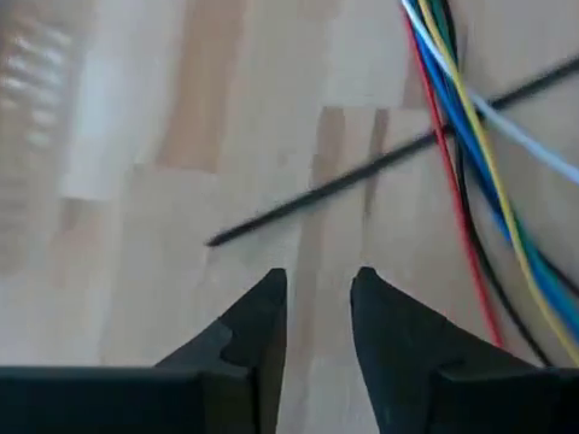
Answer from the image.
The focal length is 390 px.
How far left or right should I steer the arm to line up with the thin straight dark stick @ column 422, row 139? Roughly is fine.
0.04 meters right

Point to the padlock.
I don't see any padlock in this image.

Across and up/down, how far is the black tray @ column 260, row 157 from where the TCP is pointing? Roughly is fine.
No black tray in view, so I can't say.

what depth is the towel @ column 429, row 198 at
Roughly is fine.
This photo doesn't show any towel.

